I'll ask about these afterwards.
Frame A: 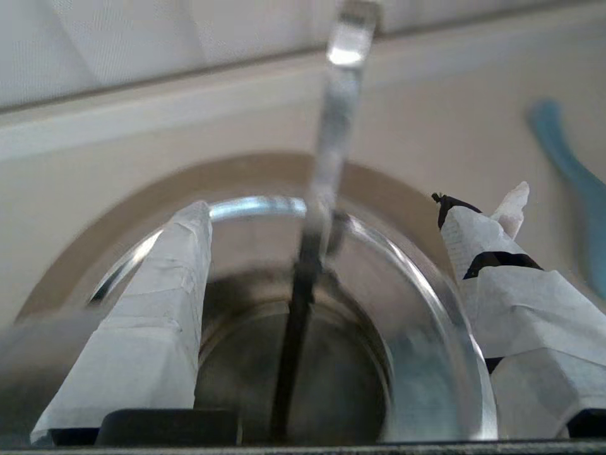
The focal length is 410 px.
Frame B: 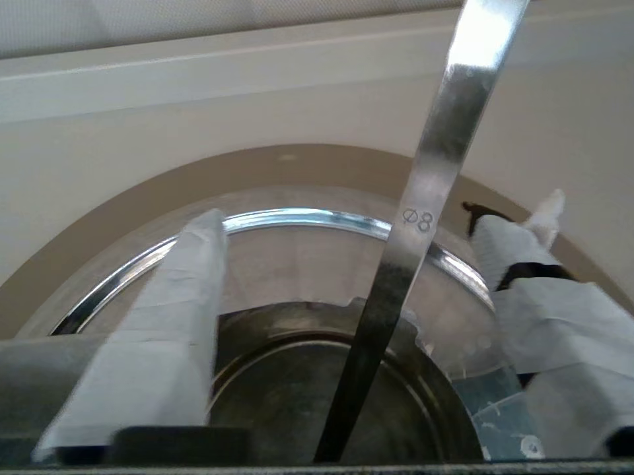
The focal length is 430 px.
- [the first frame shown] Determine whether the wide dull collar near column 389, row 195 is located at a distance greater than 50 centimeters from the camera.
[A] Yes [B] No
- [B]
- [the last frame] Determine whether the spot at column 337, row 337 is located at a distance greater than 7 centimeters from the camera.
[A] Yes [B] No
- [A]
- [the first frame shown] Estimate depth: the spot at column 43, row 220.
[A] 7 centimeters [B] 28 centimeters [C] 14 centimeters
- [B]
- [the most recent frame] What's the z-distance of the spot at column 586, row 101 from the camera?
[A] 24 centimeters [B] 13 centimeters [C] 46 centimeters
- [A]
